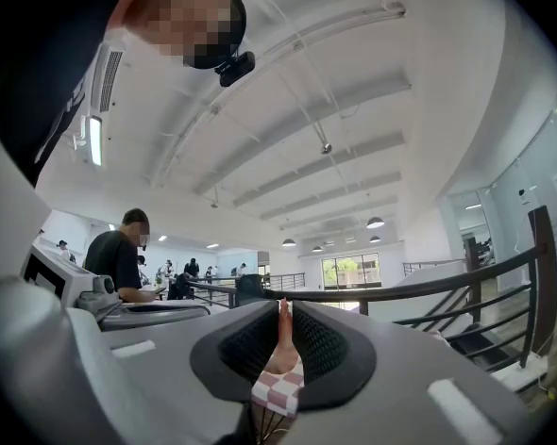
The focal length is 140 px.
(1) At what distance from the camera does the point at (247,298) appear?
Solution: 1.13 meters
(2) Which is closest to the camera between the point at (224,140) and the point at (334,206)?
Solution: the point at (224,140)
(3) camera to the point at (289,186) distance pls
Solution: 4.25 meters
